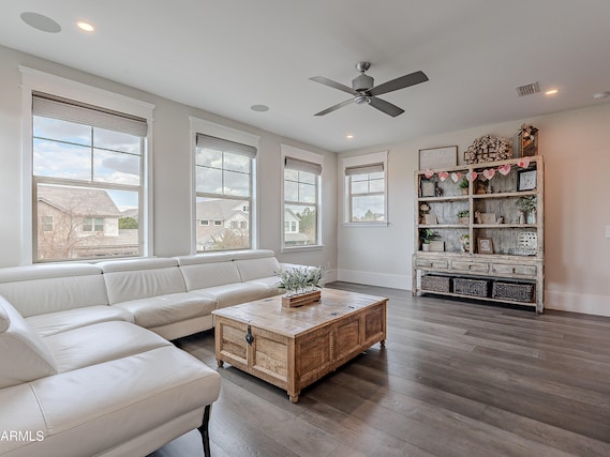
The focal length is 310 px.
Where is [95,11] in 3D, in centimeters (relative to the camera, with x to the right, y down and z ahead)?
(-156, -162, 237)

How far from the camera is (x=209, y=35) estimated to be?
8.73 feet

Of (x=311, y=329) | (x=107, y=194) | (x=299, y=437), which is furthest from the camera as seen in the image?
(x=107, y=194)

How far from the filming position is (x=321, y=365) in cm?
238

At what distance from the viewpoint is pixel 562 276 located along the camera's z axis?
4.42 metres

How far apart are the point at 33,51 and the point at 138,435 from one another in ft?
11.6

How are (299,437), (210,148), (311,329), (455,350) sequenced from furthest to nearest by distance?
(210,148), (455,350), (311,329), (299,437)

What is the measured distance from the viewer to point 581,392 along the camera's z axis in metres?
2.22

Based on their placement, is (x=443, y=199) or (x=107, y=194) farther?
(x=443, y=199)

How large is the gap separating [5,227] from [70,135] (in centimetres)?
110

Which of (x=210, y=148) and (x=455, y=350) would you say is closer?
(x=455, y=350)

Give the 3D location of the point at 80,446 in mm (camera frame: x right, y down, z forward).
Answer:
(-838, 820, 1192)

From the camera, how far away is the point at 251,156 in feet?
16.5

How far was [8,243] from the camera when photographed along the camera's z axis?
9.67ft

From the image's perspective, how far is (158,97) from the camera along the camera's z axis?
3.95 meters

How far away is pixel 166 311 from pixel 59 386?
1596mm

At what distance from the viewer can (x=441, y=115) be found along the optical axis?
446 centimetres

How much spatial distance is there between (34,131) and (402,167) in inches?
207

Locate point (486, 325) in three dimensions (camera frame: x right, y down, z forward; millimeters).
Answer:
(2166, 1164, 3715)

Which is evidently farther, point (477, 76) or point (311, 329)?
point (477, 76)

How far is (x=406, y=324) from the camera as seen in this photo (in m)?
3.78

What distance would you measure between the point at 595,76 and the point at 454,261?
277 centimetres

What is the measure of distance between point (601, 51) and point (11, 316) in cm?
483
